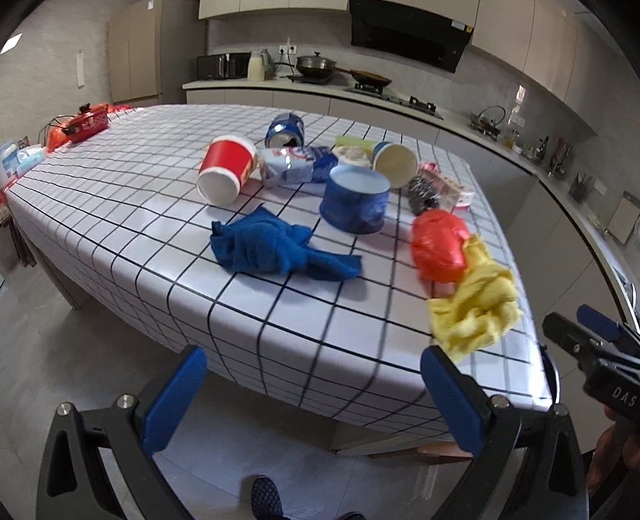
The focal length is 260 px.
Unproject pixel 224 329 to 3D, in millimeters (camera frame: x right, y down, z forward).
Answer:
(-68, 49, 168)

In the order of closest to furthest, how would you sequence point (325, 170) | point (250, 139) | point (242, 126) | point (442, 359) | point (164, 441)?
point (164, 441) < point (442, 359) < point (325, 170) < point (250, 139) < point (242, 126)

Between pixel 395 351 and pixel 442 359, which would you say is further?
pixel 395 351

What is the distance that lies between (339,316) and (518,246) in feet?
6.449

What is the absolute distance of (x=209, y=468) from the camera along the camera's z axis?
0.623 meters

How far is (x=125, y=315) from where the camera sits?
9.24 inches

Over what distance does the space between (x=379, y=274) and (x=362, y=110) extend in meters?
1.635

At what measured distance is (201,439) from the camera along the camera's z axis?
69.6cm

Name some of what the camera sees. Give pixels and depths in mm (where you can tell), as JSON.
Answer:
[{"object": "red plastic bag", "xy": [440, 244], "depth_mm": 212}, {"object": "cream cup", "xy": [396, 164], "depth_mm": 346}, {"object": "blue cloth", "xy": [277, 248], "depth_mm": 182}, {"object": "steel scourer", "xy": [423, 194], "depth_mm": 297}, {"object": "yellow cloth", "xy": [477, 306], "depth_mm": 181}, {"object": "red appliance", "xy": [87, 123]}]

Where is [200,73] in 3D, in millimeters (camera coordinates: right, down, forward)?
(-1020, -1671, 1613)

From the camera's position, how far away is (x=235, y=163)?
25.6cm

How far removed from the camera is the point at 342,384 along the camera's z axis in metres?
0.169

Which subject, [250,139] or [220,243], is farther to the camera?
[250,139]

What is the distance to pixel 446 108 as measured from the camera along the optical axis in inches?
66.04

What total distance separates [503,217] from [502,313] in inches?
78.34

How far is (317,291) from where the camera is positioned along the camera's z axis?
0.650 feet

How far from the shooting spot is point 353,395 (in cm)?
17.6

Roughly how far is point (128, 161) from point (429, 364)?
0.521m
